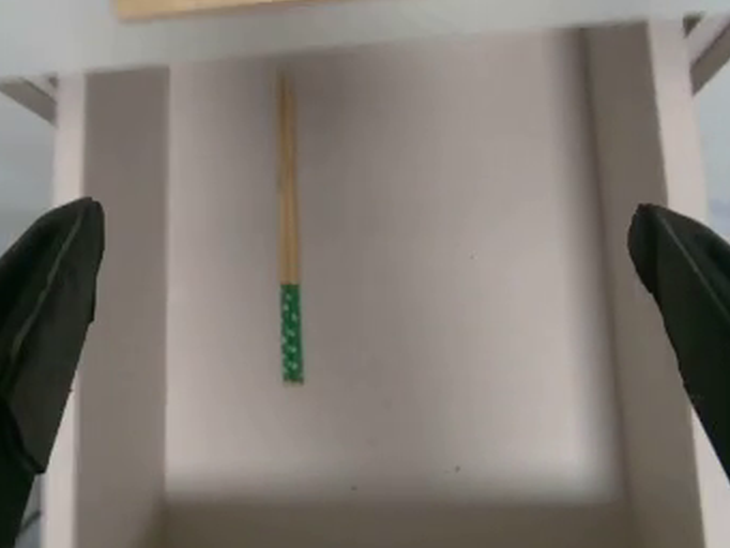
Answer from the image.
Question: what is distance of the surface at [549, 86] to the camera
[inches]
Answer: I'd estimate 20.1 in.

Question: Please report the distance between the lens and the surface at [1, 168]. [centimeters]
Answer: Looks like 51.9 cm.

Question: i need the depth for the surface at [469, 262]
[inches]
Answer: Maybe 20.0 in.

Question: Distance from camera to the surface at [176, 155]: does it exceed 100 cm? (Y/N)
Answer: N

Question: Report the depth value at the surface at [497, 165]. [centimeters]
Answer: I'd say 51.1 cm.

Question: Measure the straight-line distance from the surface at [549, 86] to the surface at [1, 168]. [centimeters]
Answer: About 41.6 cm.

